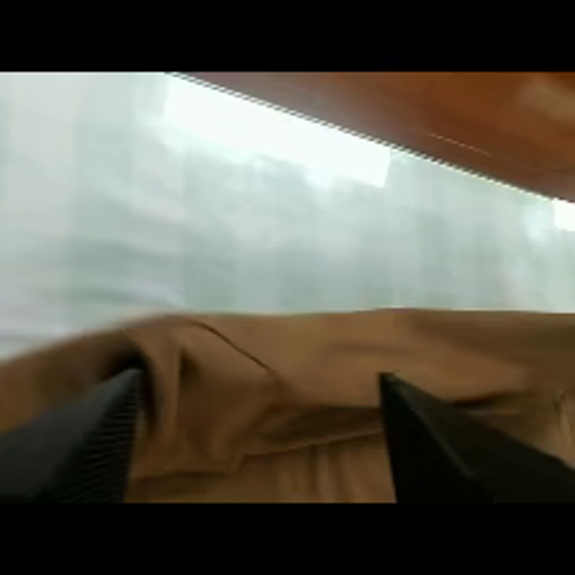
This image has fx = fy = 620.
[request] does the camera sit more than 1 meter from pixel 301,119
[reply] No.
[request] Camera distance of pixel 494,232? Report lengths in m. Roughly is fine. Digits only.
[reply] 0.61
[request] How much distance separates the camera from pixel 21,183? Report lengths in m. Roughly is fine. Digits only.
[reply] 0.37
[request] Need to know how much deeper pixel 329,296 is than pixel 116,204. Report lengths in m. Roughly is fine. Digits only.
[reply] 0.08
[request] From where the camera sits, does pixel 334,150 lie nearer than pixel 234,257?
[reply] No.
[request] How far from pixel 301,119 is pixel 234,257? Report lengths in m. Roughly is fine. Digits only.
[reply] 0.14
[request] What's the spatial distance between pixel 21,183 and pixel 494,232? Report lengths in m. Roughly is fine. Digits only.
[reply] 0.45
